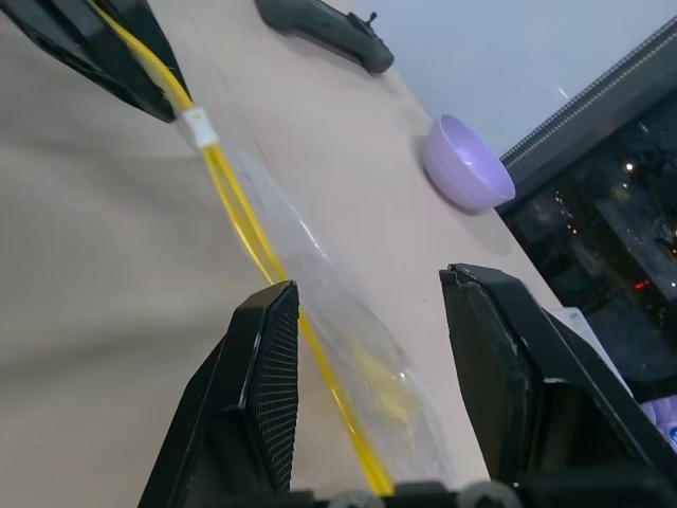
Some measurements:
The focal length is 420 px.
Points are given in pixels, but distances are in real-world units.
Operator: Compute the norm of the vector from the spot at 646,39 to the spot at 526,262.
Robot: about 38.3 centimeters
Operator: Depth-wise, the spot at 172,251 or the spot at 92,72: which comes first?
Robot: the spot at 92,72
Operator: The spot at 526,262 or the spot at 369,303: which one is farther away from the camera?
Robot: the spot at 526,262
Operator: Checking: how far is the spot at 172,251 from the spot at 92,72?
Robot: about 9.4 centimeters
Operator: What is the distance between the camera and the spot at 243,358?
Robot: about 7.0 centimeters
